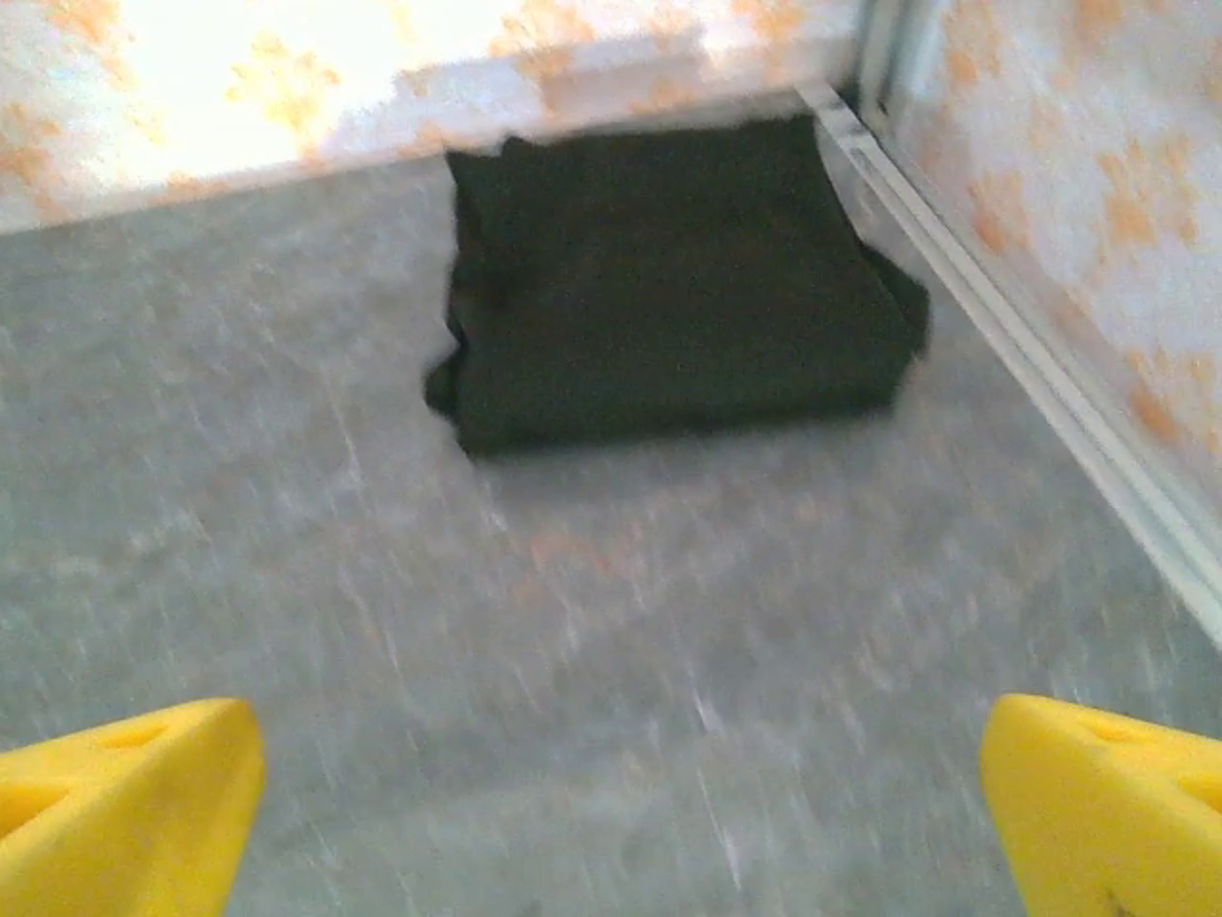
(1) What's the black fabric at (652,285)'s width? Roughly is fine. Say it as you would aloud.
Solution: seven inches
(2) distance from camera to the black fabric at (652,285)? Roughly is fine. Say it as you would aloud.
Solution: eleven inches
